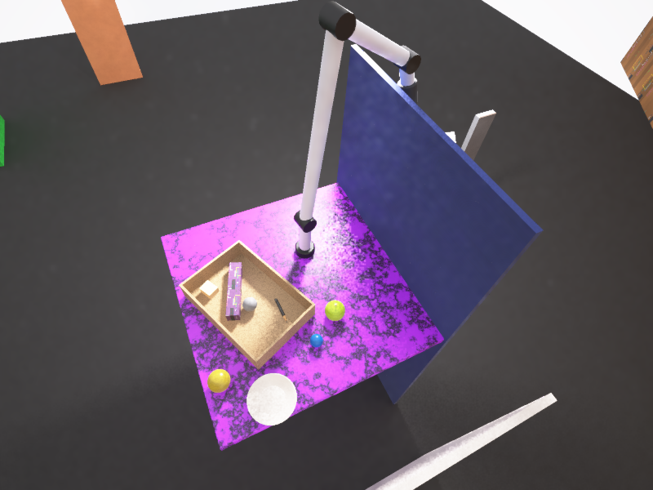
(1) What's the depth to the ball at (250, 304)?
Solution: Around 1.24 m
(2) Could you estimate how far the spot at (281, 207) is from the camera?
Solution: Around 1.57 m
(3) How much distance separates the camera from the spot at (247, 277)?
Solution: Around 1.36 m
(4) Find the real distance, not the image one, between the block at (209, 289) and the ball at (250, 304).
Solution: Around 0.16 m
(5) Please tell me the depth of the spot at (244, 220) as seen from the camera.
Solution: Around 1.51 m
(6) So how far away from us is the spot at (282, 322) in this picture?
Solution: Around 1.26 m
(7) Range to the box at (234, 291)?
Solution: Around 1.28 m
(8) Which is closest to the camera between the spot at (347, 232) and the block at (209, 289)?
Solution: The block at (209, 289)
